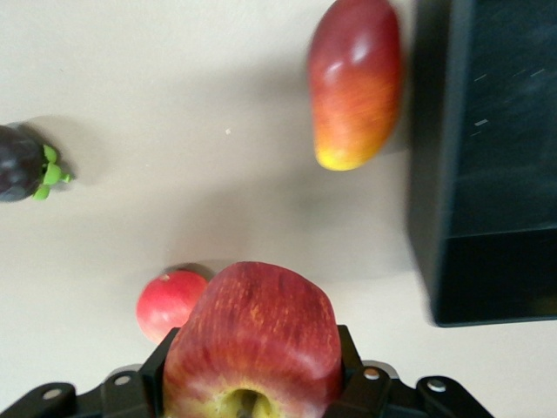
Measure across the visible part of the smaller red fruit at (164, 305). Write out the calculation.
True size ≈ 7.4 cm
Opposite edges: (147, 336), (185, 270)
Apparent size = √((185 − 147)² + (336 − 270)²) = 76 px
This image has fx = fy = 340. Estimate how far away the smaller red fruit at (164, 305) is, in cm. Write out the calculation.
Depth = focal length × true size / apparent size = 340 × 7.4 / 76 = 33.1 cm
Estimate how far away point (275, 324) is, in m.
0.113
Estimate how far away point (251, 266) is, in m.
0.142
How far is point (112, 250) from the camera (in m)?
0.358
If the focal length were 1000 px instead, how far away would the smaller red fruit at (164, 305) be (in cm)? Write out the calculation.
Depth = focal length × true size / apparent size = 1000 × 7.4 / 76 = 97.4 cm
